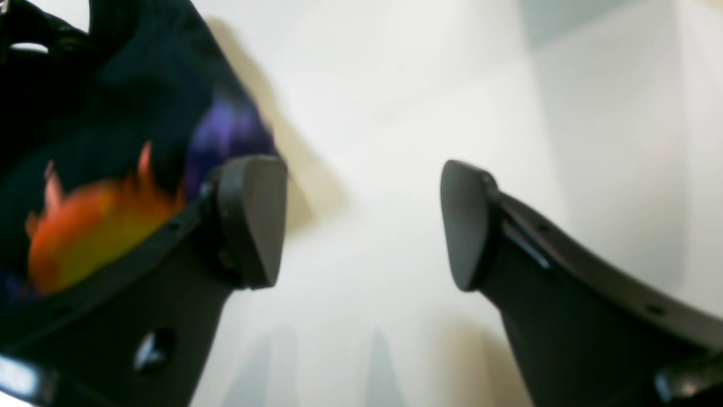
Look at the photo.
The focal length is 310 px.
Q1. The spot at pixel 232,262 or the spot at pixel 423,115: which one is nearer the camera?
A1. The spot at pixel 232,262

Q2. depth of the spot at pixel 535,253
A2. 6.7 cm

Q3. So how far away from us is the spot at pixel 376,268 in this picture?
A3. 19.4 cm

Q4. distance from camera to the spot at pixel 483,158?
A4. 21.5 cm

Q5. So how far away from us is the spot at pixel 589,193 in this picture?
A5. 20.0 cm

